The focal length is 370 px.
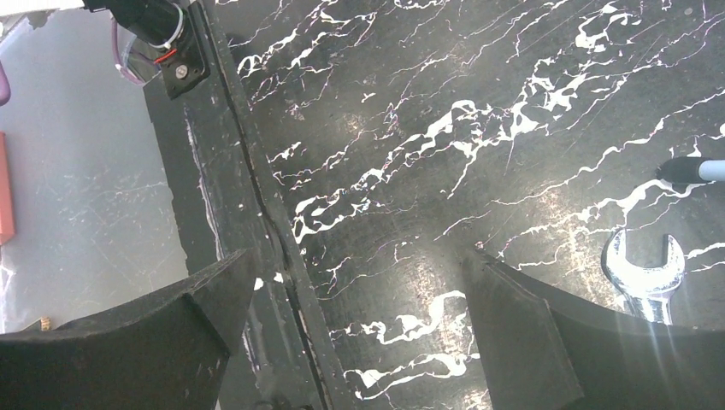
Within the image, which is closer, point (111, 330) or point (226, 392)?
point (111, 330)

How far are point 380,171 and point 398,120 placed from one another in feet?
0.17

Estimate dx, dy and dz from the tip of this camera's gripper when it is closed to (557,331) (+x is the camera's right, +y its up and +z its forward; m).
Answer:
(0.042, -0.007, -0.072)

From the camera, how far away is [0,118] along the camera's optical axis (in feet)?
2.24

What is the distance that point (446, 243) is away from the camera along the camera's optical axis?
1.062 ft

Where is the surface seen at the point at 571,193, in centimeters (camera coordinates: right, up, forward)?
(16.4, 1.2, 29.0)

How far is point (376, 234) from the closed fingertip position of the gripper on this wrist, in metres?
0.20

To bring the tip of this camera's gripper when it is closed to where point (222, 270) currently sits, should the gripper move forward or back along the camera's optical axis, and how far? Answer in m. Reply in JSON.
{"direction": "back", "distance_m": 0.034}

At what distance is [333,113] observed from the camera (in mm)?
391

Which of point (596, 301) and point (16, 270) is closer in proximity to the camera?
point (596, 301)

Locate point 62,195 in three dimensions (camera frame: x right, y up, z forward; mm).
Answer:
(-466, 21, 568)

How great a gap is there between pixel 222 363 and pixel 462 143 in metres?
0.28

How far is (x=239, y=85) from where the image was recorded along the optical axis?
1.483ft

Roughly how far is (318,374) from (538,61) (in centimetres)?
34.7

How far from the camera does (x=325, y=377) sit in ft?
1.15

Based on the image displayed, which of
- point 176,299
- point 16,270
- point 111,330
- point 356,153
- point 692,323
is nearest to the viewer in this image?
point 111,330

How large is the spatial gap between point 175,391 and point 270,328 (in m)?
0.31

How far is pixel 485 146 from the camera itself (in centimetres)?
32.3

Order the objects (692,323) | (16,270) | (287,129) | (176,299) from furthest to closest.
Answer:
1. (16,270)
2. (287,129)
3. (692,323)
4. (176,299)

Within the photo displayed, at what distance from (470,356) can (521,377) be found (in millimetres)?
227

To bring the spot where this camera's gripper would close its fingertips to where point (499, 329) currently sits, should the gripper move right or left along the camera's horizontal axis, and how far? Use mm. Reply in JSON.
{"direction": "right", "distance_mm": 42}

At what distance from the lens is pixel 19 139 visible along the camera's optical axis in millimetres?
645

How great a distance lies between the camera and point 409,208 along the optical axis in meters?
0.34

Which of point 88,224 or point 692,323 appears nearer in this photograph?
point 692,323

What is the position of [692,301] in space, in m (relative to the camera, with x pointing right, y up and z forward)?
(0.225, -0.064, 0.251)

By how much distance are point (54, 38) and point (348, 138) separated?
2.106 feet

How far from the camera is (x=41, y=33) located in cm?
67.2
